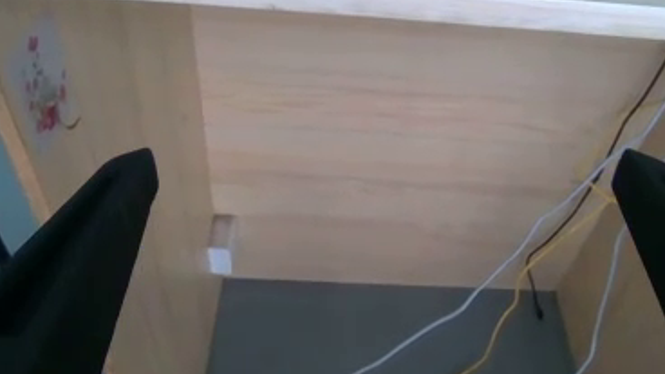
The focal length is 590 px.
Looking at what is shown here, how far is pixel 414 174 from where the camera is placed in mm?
1104

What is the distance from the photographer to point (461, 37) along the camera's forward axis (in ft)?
2.959

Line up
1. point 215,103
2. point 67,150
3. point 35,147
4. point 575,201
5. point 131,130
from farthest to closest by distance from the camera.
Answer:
point 575,201 → point 215,103 → point 131,130 → point 67,150 → point 35,147

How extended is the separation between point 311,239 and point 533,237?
17.87 inches

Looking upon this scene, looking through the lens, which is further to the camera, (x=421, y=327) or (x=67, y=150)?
(x=421, y=327)

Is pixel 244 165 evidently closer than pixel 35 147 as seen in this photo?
No

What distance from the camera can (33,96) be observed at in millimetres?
419

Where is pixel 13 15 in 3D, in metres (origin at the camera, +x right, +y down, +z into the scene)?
(-0.203, -0.109, 0.386)

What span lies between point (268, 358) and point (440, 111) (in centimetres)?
60.7

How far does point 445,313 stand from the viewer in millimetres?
1299

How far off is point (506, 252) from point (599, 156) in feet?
0.966

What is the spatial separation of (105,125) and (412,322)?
892 millimetres

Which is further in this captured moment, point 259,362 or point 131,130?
point 259,362

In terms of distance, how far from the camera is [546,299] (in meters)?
1.333

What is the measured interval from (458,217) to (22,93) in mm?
912

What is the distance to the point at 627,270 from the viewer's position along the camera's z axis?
106.2 cm

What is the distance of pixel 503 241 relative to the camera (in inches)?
48.57

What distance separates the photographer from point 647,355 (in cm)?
99.9

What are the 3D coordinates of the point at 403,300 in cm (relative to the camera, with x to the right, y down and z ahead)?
(15.8, 25.0, 131.1)

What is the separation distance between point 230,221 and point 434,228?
0.406 metres

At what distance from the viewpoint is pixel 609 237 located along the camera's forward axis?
1.126 meters

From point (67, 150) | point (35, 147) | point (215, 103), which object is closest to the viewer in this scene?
point (35, 147)

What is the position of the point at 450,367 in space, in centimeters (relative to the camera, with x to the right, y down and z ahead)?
(24.4, 37.0, 122.1)
